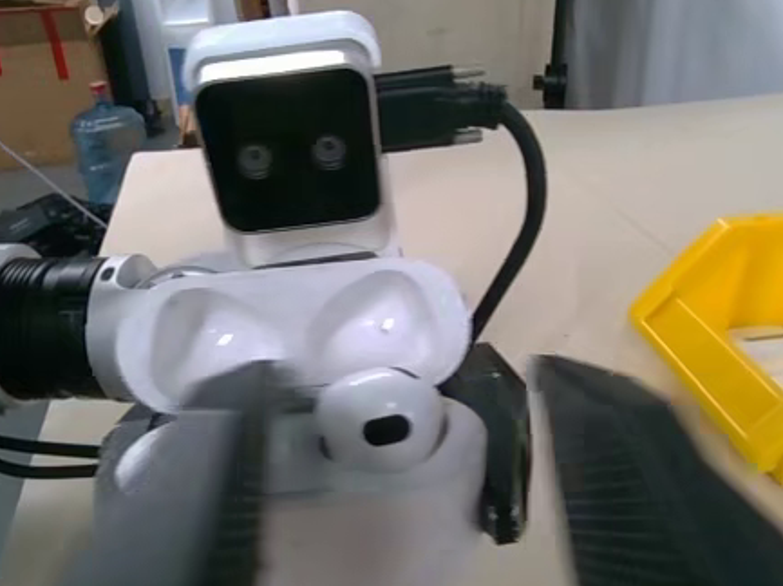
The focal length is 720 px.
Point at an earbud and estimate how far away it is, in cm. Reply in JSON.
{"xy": [378, 415], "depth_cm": 10.3}
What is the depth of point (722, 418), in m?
0.304
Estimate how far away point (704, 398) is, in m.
0.316
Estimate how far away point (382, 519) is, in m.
0.108
